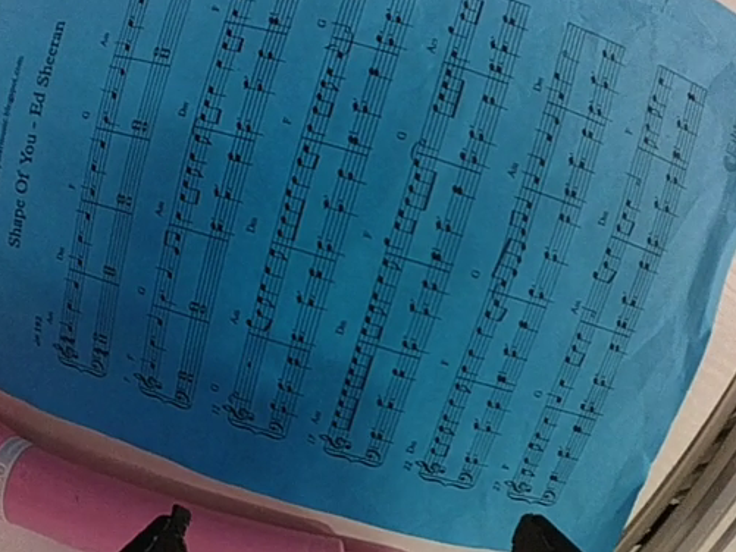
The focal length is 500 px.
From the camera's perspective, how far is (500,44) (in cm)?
14.5

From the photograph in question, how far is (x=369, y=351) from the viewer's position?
0.165 m

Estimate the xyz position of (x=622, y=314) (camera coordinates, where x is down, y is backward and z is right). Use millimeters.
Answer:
(13, -161, 90)

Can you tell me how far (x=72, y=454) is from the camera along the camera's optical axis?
175mm

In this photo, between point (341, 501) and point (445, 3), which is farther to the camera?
point (341, 501)

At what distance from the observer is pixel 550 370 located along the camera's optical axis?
0.166 m

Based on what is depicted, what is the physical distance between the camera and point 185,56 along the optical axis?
14.6 cm

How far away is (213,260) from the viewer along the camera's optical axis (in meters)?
0.160

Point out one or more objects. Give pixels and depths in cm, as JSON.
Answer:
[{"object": "pink microphone", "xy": [119, 508], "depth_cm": 15.4}, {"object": "sheet-music pages", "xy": [340, 209], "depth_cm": 15.6}]

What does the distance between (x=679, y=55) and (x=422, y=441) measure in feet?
0.550

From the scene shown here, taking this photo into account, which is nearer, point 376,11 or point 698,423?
point 376,11

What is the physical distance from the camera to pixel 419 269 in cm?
15.9

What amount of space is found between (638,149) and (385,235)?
9.2cm

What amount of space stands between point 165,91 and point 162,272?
0.061m

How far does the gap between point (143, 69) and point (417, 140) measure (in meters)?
0.095

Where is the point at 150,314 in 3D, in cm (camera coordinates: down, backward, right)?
(1.3, -16.3, -7.6)

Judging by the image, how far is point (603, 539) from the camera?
17.6cm
